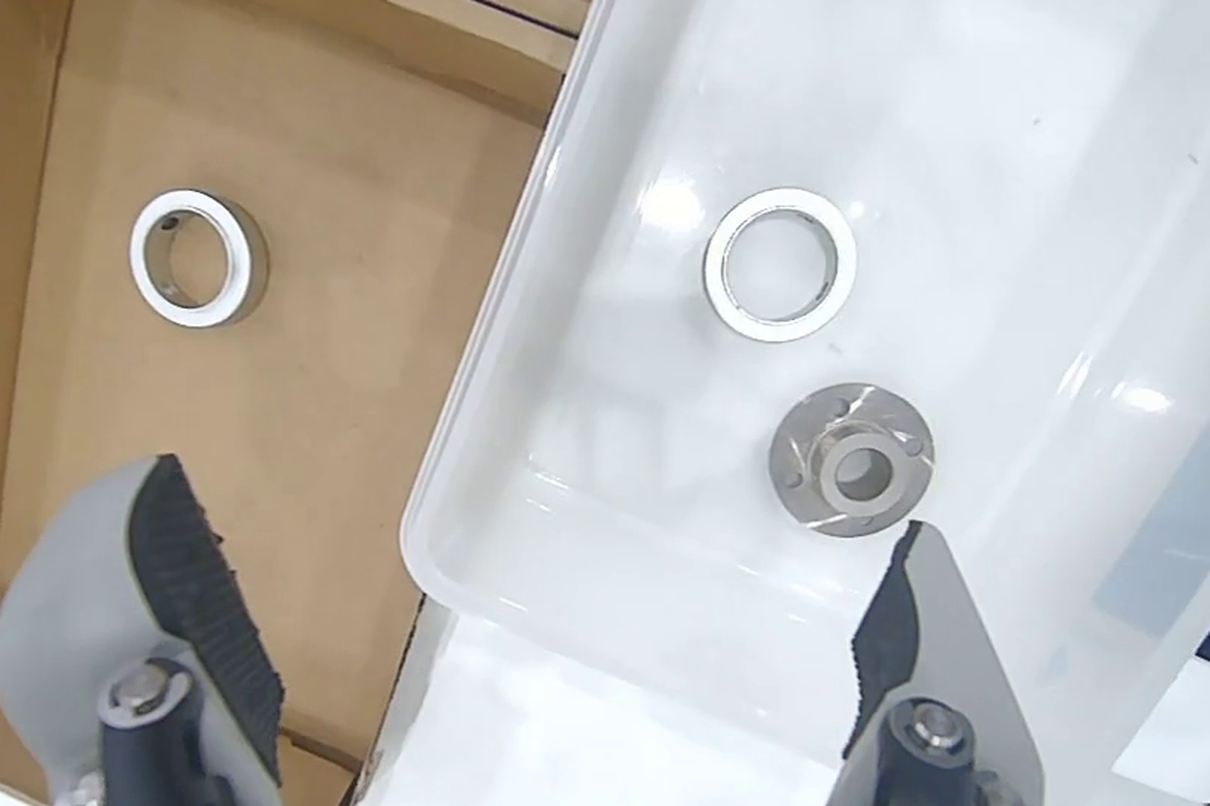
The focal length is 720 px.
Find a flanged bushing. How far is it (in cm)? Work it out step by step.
Position in the image: (854, 461)
Edge pixels: (777, 496), (925, 422)
Span in the image = √((925 - 777)² + (496 - 422)²) = 165 px
True span ≈ 5.5 cm
Distance = focal length × true span / span in the image = 720 × 5.5 / 165 = 24.0 cm
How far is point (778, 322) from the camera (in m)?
0.24
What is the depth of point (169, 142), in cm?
26.5
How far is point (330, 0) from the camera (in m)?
0.20
